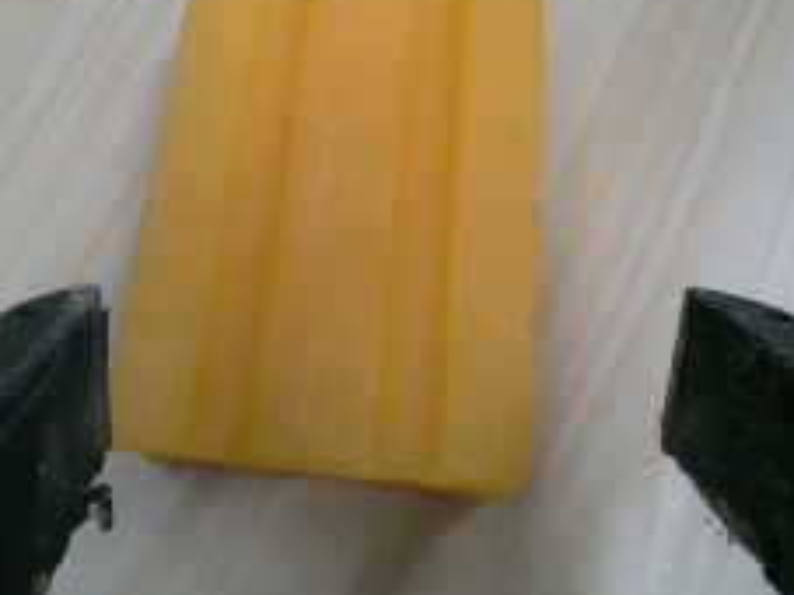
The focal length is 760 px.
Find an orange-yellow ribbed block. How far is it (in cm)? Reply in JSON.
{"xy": [330, 341], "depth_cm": 12.7}
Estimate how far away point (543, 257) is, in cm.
16.1
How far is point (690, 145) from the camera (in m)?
0.167
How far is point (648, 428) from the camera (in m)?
0.149
